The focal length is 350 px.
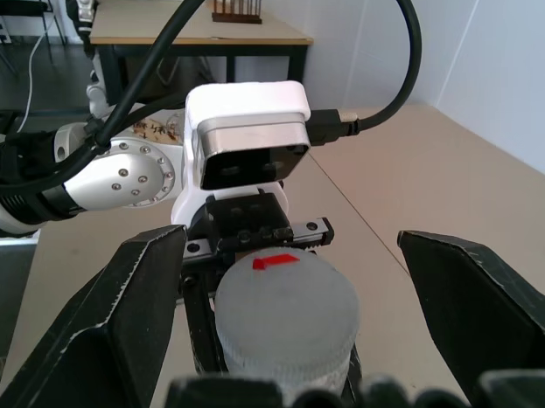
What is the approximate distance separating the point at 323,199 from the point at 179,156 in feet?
0.966

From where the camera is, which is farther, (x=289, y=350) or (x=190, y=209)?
(x=190, y=209)

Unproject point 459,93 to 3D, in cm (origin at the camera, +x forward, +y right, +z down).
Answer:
(79.5, 43.0, -25.5)

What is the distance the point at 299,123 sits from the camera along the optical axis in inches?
5.16

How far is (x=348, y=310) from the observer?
0.110 m

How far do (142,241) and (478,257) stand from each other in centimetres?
7.3

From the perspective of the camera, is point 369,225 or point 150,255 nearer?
point 150,255

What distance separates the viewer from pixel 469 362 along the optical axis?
0.241 feet

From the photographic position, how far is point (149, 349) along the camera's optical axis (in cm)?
7.1

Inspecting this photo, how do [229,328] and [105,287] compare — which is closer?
[105,287]

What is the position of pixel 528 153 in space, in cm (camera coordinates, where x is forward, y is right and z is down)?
(67.5, 49.9, -9.9)

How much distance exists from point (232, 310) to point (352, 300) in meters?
0.039

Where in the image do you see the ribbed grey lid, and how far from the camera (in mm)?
(285, 313), 108 mm

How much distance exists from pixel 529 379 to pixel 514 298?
1.7cm

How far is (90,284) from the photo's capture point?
0.213 ft

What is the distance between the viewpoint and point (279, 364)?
9.5 centimetres

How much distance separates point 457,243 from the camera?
8.0 centimetres

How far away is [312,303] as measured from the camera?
0.111 meters
